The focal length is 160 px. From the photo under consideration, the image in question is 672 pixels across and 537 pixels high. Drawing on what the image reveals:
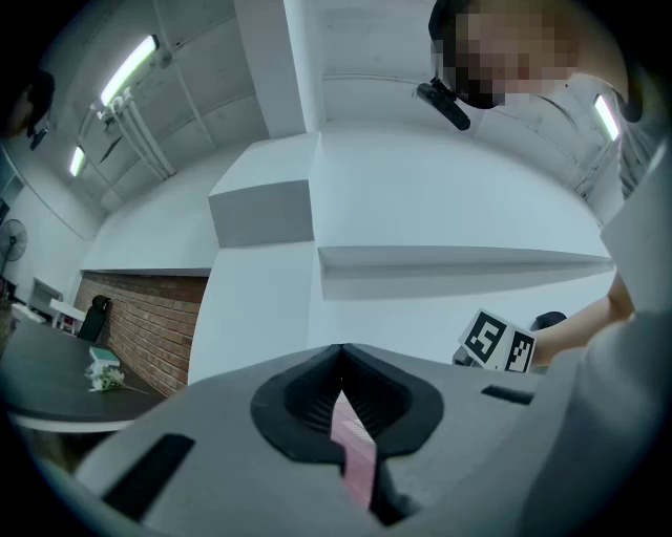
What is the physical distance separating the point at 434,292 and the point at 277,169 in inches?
31.09

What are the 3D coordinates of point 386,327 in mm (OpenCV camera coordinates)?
(183, 233, 562)

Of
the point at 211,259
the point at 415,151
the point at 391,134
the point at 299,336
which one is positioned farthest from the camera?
the point at 391,134

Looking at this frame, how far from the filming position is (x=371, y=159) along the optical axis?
0.83 m

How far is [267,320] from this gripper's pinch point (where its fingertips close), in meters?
0.39

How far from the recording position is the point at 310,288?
45.2cm

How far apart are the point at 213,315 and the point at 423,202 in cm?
93.6

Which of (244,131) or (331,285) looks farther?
(244,131)

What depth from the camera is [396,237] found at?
552 mm

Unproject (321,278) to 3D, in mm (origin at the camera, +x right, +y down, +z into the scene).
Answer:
(-66, 49, 630)

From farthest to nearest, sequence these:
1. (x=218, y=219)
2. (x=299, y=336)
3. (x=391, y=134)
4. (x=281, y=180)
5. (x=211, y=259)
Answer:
(x=391, y=134), (x=211, y=259), (x=218, y=219), (x=281, y=180), (x=299, y=336)

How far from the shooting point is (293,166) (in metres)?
0.51

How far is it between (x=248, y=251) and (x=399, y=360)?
60.1cm

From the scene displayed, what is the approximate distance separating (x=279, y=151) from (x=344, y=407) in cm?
97.9

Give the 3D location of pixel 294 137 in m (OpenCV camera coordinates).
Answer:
(-0.230, -0.677, 0.685)

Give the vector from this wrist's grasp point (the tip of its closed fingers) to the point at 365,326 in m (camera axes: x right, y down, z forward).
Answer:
(0.096, 0.175, 0.461)

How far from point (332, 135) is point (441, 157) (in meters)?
0.85

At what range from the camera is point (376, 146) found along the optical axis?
935 mm

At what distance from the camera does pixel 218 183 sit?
52.2 centimetres

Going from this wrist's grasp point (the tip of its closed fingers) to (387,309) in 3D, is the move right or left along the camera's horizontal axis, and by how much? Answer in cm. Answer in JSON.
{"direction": "right", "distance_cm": 18.7}

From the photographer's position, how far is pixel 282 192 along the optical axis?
474 mm

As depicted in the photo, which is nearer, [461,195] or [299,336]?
[299,336]

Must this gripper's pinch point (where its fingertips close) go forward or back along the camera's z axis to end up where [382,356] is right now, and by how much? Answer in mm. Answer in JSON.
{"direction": "back", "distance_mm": 22}

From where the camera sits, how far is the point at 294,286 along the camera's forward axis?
0.46 meters

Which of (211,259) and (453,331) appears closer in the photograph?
(453,331)

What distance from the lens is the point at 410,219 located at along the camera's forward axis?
1.936 ft

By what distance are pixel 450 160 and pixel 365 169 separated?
26.39 inches
